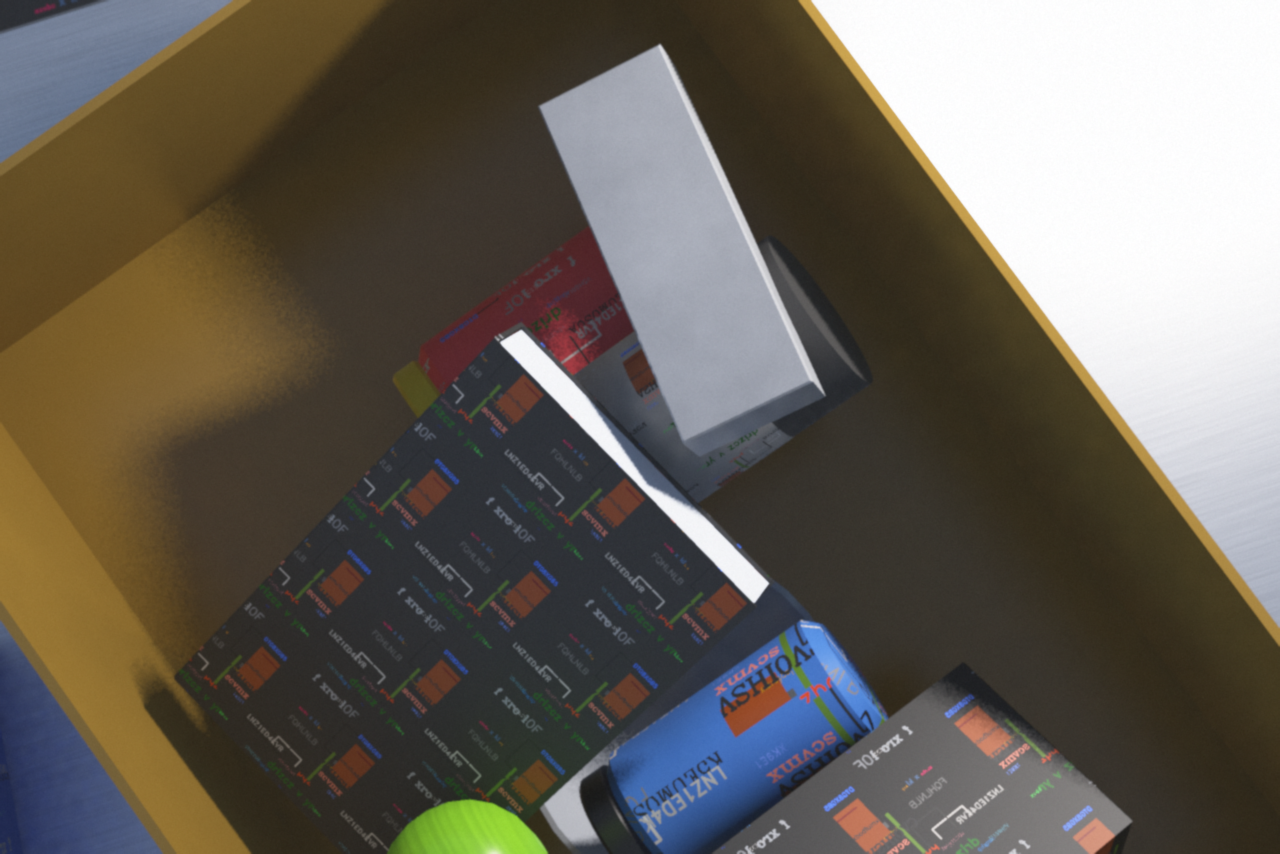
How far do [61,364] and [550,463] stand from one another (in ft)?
1.066

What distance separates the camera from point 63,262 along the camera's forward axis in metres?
1.019

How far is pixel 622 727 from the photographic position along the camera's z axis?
895 mm

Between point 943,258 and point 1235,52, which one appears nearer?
point 943,258

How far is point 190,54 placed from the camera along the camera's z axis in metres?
0.886

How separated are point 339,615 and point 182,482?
0.193 m

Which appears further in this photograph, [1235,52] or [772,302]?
[1235,52]

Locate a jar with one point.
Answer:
(733, 748)

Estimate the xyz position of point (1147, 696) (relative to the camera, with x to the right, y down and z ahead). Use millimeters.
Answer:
(246, 131, 1069)

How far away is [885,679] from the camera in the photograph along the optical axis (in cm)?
106.9

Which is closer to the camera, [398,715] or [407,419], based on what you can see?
[398,715]

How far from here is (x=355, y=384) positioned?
3.547 ft

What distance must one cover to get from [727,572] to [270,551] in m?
0.292

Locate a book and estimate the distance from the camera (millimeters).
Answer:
(474, 609), 901 millimeters

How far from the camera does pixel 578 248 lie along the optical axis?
39.91 inches

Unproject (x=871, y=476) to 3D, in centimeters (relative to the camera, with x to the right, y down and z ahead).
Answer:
(11.3, 2.4, 107.8)

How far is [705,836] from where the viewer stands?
0.946 m

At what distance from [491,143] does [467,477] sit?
259mm

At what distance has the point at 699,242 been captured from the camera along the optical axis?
0.883 meters
